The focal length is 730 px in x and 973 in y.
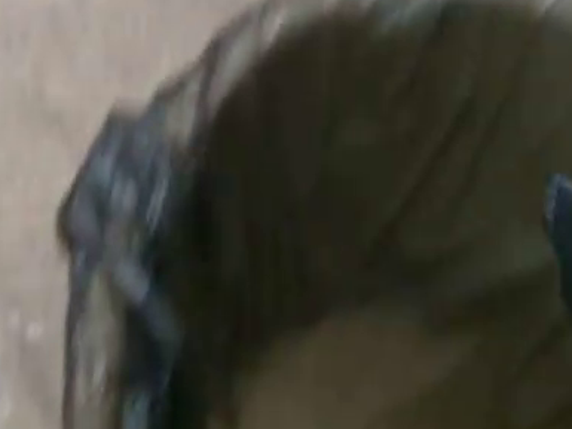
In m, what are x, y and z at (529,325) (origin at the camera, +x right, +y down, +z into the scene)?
(0.100, 0.035, 0.328)

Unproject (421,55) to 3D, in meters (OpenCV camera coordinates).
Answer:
(0.044, -0.040, 0.253)

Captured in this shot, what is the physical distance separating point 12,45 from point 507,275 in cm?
34.2

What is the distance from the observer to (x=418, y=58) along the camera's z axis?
0.253 m

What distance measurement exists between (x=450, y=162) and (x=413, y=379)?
0.107 meters

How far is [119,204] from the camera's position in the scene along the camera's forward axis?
0.188m

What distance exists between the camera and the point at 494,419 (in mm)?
358

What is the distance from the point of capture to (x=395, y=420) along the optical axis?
0.376 m

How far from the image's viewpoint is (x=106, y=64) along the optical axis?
0.500 m

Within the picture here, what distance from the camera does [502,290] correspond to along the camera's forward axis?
1.064 feet

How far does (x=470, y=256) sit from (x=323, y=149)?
8.5 cm

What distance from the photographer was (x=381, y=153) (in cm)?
28.4

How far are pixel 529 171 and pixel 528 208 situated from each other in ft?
0.053

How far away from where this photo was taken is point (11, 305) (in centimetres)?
40.2

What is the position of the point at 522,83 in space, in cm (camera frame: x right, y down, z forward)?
(7.7, -3.3, 25.9)

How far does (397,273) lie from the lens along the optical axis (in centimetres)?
33.6

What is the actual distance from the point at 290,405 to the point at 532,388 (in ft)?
0.371
